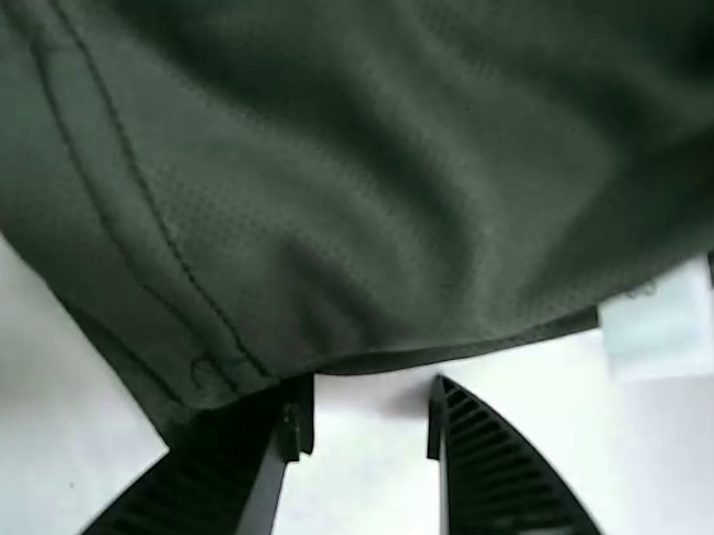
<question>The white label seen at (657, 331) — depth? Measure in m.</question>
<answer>Approximately 0.113m.</answer>
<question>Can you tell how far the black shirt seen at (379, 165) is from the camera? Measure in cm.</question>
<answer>Estimated at 10.0cm.</answer>
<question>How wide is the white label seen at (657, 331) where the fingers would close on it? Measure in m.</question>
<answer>Maybe 0.021m.</answer>
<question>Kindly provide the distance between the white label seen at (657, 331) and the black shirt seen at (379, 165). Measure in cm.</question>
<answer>Looks like 6.4cm.</answer>
